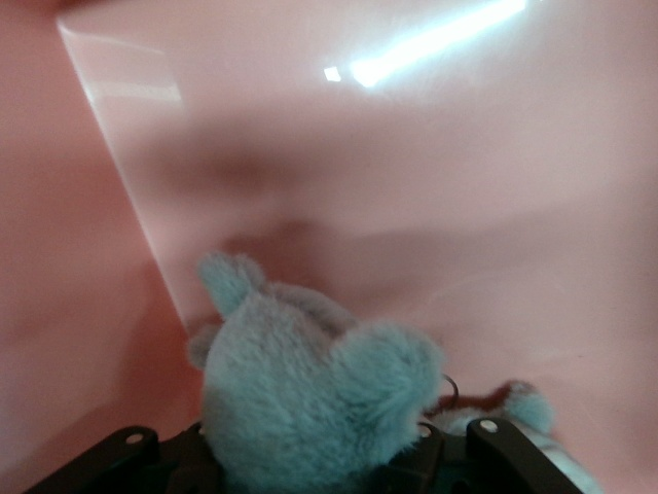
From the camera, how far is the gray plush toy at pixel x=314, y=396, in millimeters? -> 96 mm from the camera.
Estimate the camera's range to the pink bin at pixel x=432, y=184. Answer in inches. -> About 6.1 in from the camera.
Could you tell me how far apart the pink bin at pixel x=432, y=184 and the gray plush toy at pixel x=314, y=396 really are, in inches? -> Around 3.7 in.
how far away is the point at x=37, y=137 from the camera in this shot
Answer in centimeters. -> Its depth is about 12.9 cm.
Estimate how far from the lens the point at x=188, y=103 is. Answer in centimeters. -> Its depth is about 14.9 cm.
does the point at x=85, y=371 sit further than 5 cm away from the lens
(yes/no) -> yes
